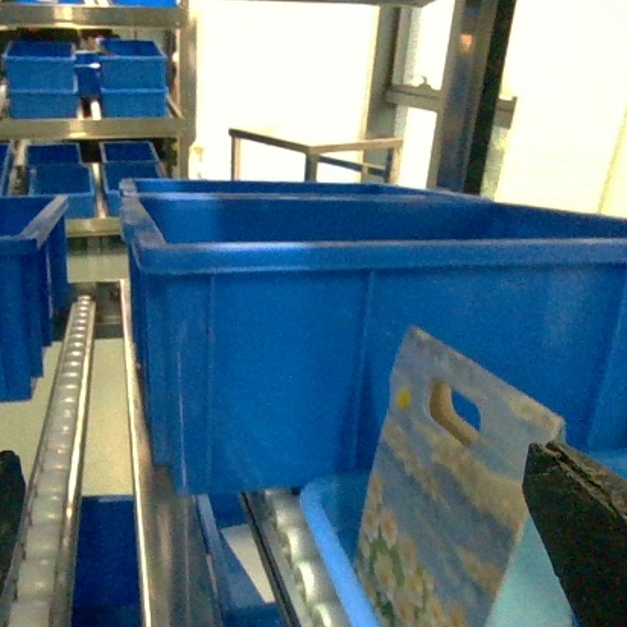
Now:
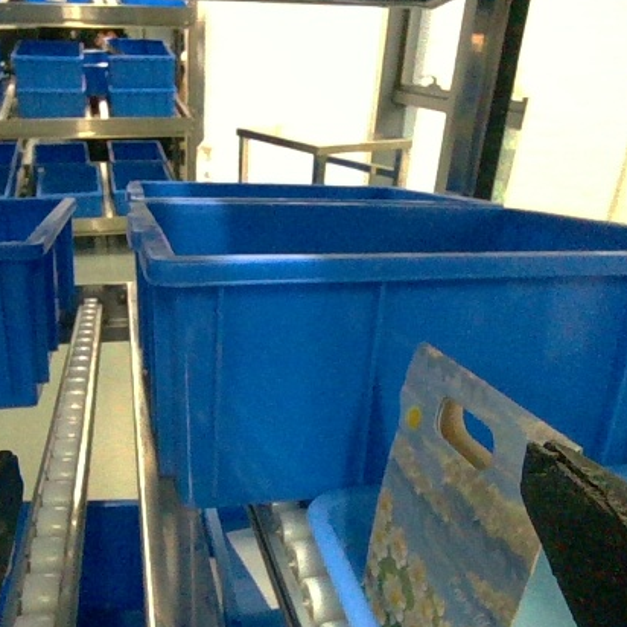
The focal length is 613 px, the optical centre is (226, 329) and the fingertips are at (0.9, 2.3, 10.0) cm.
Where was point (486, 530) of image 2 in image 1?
[473, 504]
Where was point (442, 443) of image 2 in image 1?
[430, 423]
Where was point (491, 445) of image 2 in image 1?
[478, 422]
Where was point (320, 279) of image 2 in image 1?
[311, 267]
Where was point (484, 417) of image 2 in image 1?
[471, 395]
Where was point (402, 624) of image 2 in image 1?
[393, 602]
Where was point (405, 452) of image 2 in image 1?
[395, 433]
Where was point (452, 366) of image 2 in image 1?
[440, 347]
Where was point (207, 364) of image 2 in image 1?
[200, 352]
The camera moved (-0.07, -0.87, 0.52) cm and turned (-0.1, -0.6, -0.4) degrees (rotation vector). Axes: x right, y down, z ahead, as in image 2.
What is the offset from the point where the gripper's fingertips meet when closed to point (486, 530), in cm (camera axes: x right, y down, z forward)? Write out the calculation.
In image 1: (473, 504)
Lens distortion: small
With the camera's turn undone = (473, 504) rotated by (0.1, 0.6, 0.4) degrees = (479, 505)
Shift in y = 505 - 530 = -25 px
Pixels from centre = 505 - 329 = 176 px
Depth = (focal length · move down - pixels from centre · move ahead) / shift = (613 · (-0.87) - 176 · 0.52) / (-25) = (-533.31 - 91.52) / (-25) = -624.83 / (-25) = 25.0 cm
Right of the camera = (x - centre x) · depth / focal length = (486 - 226) · 25.0 / 613 = 10.6 cm
Down from the camera = (y - centre y) · depth / focal length = (530 - 329) · 25.0 / 613 = 8.2 cm
From the fingertips = (right, down, depth) - fingertips = (10.6, 8.2, 25.0) - (0.9, 2.3, 10.0) = (9.7, 5.9, 15.0) cm
Between the fingers? no
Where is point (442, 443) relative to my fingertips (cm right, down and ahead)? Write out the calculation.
In image 1: (430, 423)
Lens distortion: small, but the shift is too small to rely on once the turn is undone
Depth by eye ≈ 28.2 cm
Right of the camera = (x - centre x) · depth / focal length = (442 - 226) · 28.2 / 613 = 9.9 cm
Down from the camera = (y - centre y) · depth / focal length = (443 - 329) · 28.2 / 613 = 5.2 cm
From the fingertips = (right, down, depth) - fingertips = (9.9, 5.2, 28.2) - (0.9, 2.3, 10.0) = (9.0, 2.9, 18.2) cm
Between the fingers? no
